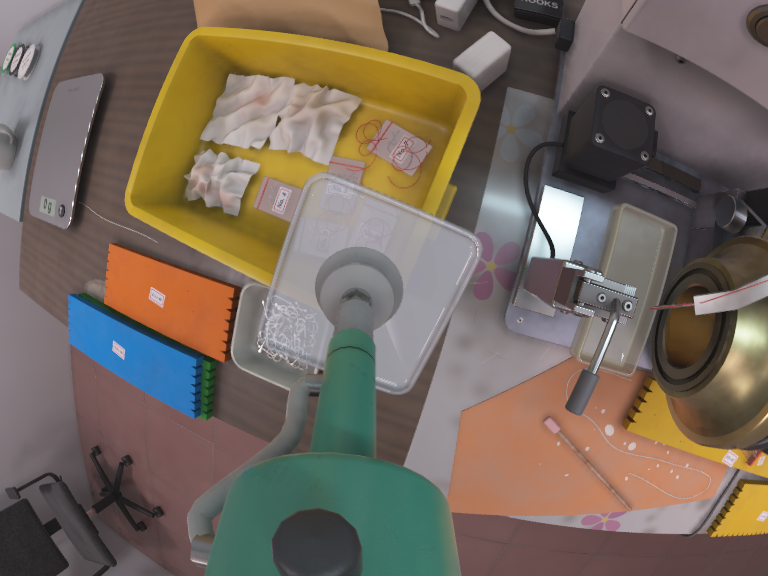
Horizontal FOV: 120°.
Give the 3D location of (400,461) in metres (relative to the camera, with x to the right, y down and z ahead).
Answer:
(0.015, 0.160, 0.311)

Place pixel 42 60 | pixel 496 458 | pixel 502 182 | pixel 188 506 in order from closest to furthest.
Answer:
pixel 502 182 → pixel 496 458 → pixel 42 60 → pixel 188 506

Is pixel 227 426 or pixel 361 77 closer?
pixel 361 77

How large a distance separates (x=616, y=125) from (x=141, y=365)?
47.2cm

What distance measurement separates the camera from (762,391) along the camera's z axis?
0.092 meters

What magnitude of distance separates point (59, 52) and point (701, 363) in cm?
92.7

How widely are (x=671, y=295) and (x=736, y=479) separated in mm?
341

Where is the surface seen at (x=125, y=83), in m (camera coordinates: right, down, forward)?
(-0.334, -0.264, 0.337)

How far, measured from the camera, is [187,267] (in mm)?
336

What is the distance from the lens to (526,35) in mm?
249

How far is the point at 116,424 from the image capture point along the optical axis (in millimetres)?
1417

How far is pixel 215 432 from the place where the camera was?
4.147ft

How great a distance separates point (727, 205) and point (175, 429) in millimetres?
1744

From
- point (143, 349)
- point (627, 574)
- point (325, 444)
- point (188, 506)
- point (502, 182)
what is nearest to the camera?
point (325, 444)

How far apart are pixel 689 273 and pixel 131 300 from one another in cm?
48.9

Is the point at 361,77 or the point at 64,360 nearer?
the point at 361,77

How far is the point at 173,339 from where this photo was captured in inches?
13.78

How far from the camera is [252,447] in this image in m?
1.233

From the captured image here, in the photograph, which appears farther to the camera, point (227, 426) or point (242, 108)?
point (227, 426)

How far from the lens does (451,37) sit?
26.2 cm

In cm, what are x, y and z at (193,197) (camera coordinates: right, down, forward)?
(-18.4, -8.7, 31.3)

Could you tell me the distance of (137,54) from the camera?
33.0 cm

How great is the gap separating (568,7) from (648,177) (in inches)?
6.83
